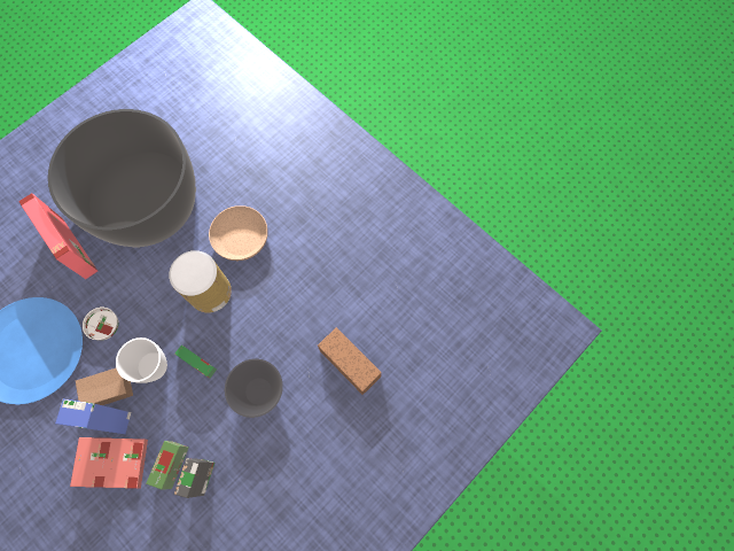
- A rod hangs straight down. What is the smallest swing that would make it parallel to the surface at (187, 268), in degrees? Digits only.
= 90
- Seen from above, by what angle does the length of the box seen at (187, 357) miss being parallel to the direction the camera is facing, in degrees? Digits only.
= 57
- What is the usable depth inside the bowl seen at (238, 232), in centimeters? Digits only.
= 2.3
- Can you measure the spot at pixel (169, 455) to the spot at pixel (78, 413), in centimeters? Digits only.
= 14.5
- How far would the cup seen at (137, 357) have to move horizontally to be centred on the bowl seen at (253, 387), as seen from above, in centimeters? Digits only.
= 18.5
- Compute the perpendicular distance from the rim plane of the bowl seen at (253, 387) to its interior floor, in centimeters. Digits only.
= 4.2
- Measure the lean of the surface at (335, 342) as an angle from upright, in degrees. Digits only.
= 90
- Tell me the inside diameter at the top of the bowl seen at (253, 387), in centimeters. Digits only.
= 8.6
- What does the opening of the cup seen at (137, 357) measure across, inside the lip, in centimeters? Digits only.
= 6.5
